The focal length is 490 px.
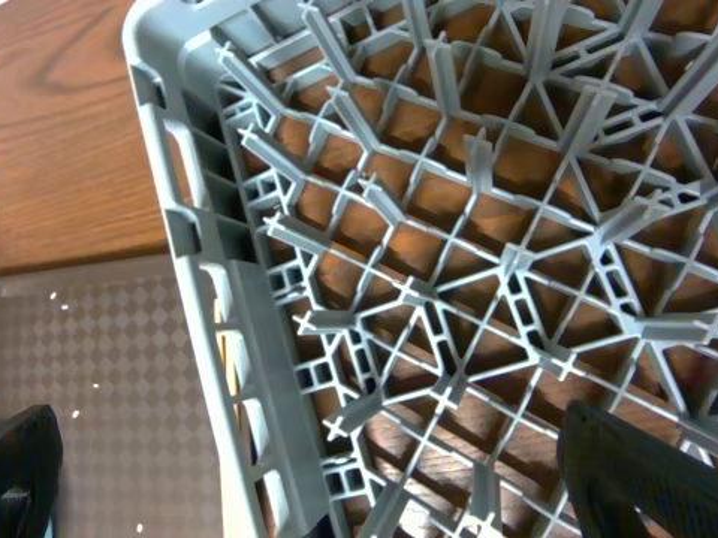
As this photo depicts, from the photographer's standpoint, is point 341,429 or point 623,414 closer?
point 341,429

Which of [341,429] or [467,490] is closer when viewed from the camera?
[341,429]

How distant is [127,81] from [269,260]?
0.216m

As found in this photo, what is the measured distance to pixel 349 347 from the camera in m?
0.307

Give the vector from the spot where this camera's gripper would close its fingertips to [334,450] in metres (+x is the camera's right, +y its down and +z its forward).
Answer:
(-0.007, 0.082, 0.216)

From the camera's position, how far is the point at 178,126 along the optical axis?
11.48 inches

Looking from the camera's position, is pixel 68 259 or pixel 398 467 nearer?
pixel 398 467

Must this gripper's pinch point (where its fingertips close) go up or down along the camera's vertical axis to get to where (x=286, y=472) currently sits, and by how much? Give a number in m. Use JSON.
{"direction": "down", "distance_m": 0.078}

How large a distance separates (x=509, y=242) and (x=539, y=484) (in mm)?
136

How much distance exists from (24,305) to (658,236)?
1.541ft

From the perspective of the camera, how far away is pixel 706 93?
9.85 inches

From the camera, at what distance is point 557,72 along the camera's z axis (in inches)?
11.51

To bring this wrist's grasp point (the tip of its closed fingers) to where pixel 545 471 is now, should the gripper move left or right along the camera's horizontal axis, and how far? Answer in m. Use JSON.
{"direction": "right", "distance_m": 0.045}

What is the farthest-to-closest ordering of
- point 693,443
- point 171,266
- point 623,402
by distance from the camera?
point 171,266, point 623,402, point 693,443

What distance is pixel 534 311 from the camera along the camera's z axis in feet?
0.924

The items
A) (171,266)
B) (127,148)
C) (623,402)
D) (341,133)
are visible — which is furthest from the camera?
(127,148)

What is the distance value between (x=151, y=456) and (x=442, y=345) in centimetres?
23.0

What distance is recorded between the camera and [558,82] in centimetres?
29.3

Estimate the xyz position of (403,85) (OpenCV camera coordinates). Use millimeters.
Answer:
(28, -119, 317)

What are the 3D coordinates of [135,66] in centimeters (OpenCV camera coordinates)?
(-13.2, -12.0, 27.4)

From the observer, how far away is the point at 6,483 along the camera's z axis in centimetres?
6.9

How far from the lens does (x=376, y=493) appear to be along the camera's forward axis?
29.4 cm

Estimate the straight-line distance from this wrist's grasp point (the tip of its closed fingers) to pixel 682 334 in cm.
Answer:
19.9

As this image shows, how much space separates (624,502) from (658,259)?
0.760 feet

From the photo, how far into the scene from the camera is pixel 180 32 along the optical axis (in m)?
0.299

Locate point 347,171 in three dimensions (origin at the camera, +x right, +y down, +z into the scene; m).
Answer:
(-0.008, -0.066, 0.330)

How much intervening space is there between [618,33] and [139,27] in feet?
0.910
